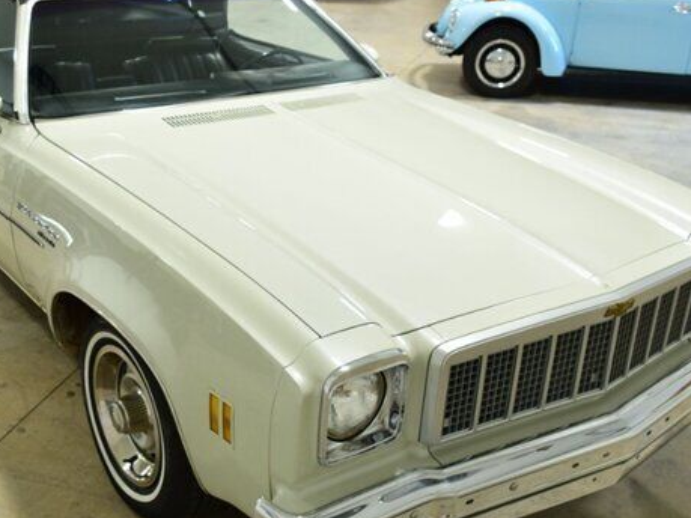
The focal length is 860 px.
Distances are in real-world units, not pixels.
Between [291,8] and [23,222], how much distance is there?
5.13 feet

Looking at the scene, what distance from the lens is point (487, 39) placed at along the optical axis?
25.4 feet

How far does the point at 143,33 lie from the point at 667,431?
2.21 metres

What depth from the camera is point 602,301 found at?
213cm

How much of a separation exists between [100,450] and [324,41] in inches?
77.4

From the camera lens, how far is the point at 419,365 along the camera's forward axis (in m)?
1.90

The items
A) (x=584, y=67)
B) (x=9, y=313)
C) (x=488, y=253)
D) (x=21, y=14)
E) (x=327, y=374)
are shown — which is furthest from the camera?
(x=584, y=67)

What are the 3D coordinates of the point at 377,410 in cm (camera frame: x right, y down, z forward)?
(7, 33, 192)

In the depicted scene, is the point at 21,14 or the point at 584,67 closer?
the point at 21,14

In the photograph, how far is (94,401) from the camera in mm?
2605

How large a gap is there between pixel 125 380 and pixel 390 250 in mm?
880

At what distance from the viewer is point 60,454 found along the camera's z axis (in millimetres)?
2792

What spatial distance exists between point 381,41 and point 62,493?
8.21 m

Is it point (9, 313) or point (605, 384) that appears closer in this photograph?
point (605, 384)

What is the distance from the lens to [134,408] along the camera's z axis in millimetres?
2482

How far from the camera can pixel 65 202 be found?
2457mm

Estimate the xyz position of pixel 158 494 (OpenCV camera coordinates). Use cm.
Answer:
(-52, 65, 237)

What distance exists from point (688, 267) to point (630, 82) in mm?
6633

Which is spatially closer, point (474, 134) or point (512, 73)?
point (474, 134)

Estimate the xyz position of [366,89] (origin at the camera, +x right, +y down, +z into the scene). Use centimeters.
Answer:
(8, -68, 348)

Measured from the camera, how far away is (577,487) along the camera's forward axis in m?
2.13

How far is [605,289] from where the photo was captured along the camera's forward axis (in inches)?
85.3

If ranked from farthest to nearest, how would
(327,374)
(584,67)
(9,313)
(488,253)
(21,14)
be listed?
(584,67)
(9,313)
(21,14)
(488,253)
(327,374)
